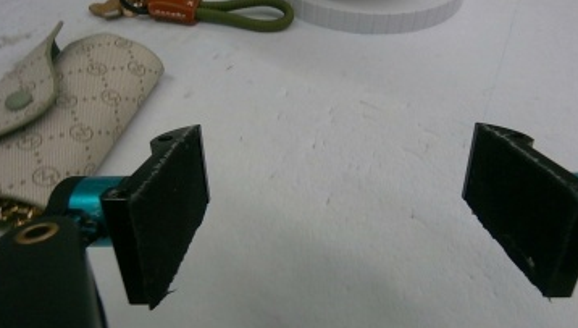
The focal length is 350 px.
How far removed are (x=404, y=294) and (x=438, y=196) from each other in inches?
2.02

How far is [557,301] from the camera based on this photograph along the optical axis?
0.418ft

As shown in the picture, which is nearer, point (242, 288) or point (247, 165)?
point (242, 288)

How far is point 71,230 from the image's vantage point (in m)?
0.068

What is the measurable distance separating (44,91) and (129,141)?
1.61 inches

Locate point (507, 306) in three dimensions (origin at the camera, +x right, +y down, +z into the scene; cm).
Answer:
(8.3, 5.4, 12.7)

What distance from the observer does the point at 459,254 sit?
0.141 metres

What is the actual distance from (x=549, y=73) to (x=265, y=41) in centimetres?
18.7

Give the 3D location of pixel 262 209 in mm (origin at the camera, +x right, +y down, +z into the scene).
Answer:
(-12, 20, 155)

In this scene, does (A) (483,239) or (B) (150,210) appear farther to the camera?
(A) (483,239)

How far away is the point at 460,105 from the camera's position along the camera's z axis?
197 millimetres

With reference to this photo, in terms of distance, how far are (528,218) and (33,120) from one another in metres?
0.175

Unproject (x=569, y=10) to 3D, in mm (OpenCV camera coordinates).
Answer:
(224, -123, 268)

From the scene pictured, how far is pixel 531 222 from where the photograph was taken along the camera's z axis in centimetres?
7.6

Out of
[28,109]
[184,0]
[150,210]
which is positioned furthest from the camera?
[184,0]

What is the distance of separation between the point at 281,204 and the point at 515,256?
0.095 meters

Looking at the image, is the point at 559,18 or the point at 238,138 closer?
the point at 238,138

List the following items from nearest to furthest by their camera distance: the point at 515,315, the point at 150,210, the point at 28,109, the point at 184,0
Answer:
the point at 150,210, the point at 515,315, the point at 28,109, the point at 184,0

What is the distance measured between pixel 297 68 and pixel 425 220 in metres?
0.120

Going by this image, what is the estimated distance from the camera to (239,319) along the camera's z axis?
12.7cm

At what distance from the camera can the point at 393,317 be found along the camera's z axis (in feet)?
0.413

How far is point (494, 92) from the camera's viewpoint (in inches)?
8.06

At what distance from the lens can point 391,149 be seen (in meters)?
0.177
